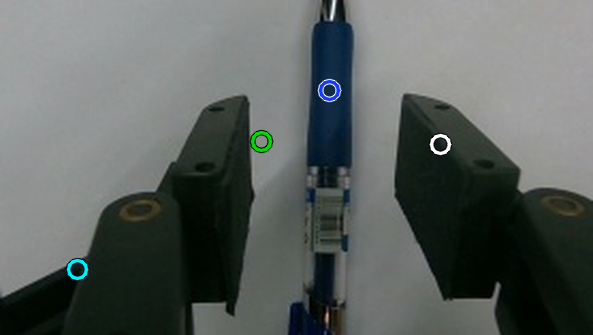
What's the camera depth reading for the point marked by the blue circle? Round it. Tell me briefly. About 12 cm.
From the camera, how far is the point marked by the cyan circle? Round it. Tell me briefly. Depth: 7 cm.
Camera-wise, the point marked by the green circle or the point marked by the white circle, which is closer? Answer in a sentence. The point marked by the white circle is nearer the lens.
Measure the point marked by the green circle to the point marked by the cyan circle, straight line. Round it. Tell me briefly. About 7 cm apart.
